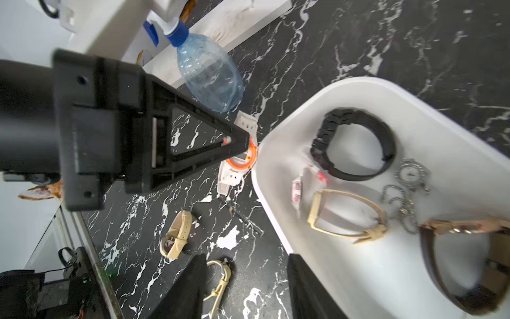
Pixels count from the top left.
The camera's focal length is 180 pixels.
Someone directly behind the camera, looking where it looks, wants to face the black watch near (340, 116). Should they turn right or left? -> right
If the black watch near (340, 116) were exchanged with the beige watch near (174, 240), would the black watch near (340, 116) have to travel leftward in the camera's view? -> yes
